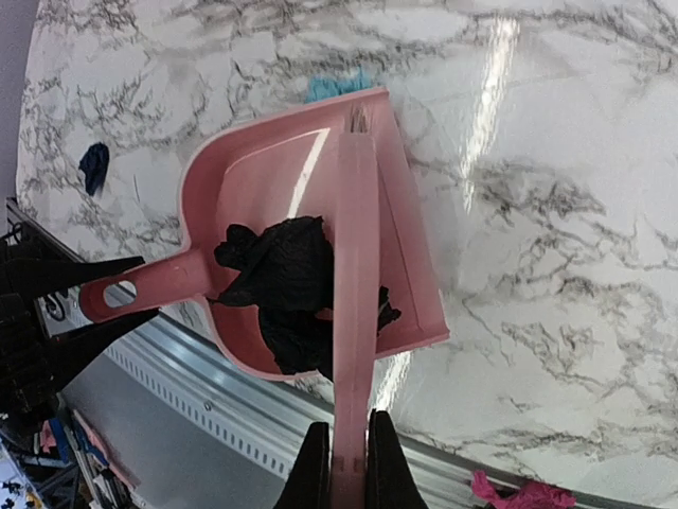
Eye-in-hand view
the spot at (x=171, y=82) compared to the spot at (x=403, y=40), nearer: the spot at (x=403, y=40)
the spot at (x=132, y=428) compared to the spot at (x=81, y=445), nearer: the spot at (x=132, y=428)
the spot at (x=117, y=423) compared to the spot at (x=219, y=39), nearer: the spot at (x=219, y=39)
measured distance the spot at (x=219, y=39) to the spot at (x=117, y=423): 58.3 cm
